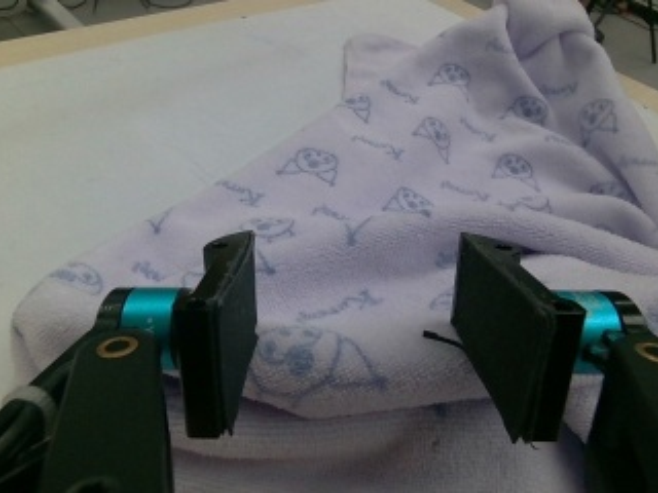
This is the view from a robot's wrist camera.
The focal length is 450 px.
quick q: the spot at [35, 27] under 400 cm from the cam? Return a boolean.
True

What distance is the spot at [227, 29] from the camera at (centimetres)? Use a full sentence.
The camera sees the spot at [227, 29] at a depth of 32.5 cm.

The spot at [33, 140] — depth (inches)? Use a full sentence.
In this image, the depth of the spot at [33, 140] is roughly 8.3 in.

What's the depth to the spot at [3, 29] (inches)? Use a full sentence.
Looking through the camera, the spot at [3, 29] is about 58.6 in away.

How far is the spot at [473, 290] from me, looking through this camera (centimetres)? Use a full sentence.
The z-distance from the camera to the spot at [473, 290] is 9.5 cm.

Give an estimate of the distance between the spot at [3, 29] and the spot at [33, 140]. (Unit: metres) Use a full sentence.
The direct distance between the spot at [3, 29] and the spot at [33, 140] works out to 1.755 m.

